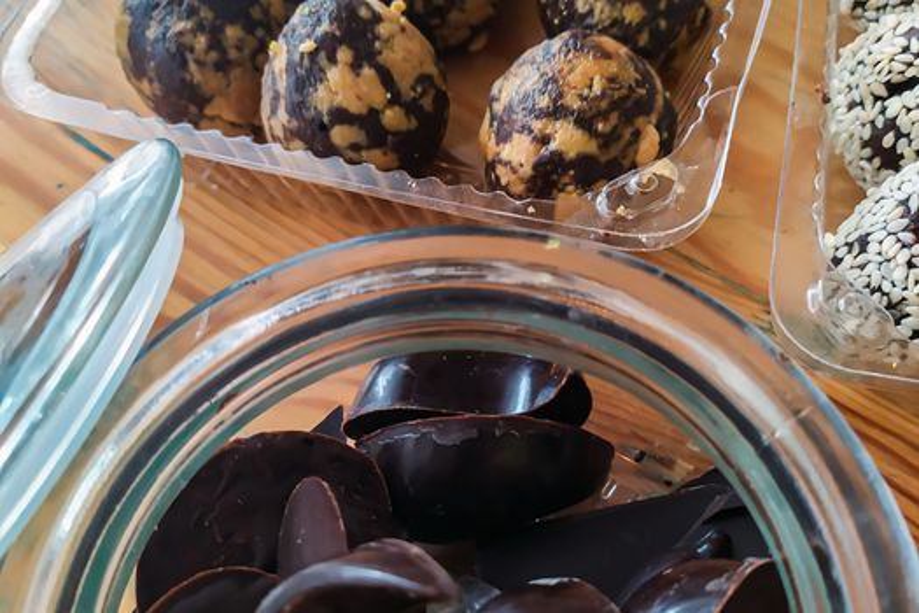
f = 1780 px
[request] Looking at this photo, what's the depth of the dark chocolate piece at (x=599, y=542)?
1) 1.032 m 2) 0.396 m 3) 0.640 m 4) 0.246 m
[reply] 4) 0.246 m
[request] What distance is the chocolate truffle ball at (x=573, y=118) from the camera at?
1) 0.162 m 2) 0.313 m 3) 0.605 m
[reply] 2) 0.313 m
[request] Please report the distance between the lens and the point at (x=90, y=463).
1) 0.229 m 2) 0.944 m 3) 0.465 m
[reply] 1) 0.229 m
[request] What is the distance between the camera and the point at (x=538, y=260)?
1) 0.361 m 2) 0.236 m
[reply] 2) 0.236 m
